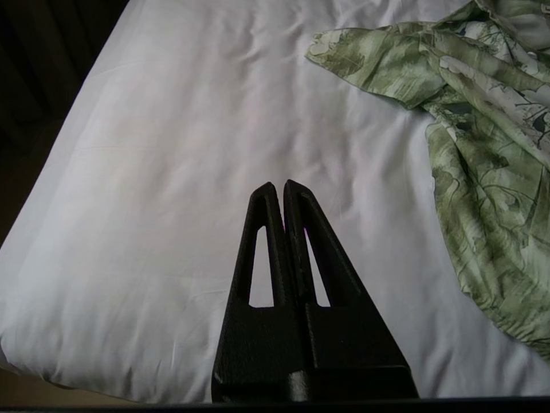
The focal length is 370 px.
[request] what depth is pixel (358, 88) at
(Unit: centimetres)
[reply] The depth is 50.7cm.
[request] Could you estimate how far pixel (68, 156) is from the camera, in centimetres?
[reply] I'd say 39.4cm.
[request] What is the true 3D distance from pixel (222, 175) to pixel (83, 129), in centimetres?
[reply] Around 17.8cm.
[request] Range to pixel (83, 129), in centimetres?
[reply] Maybe 41.7cm.
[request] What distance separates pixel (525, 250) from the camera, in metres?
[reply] It's 0.324m away.
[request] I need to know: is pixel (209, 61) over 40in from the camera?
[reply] no
